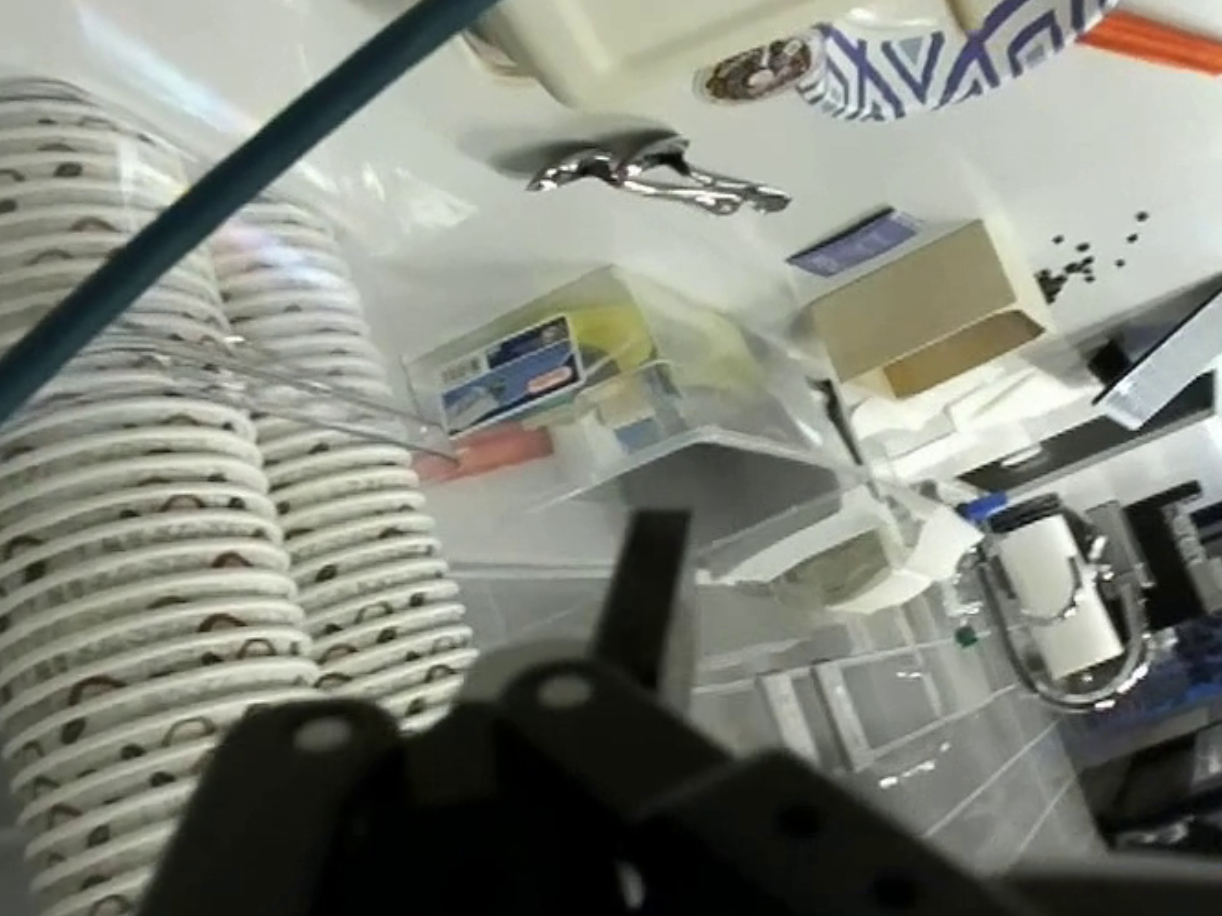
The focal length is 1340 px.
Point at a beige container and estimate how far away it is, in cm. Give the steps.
Position in the image: (927, 316)
Edge pixels: (832, 364), (1022, 269)
Apparent size = √((1022 - 832)² + (364 - 269)²) = 212 px
Physical size ≈ 13.7 cm
Depth = focal length · physical size / apparent size = 1340 · 13.7 / 212 = 86.6 cm
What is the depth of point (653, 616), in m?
0.13
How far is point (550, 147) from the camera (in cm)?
55.8
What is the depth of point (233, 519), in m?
0.40
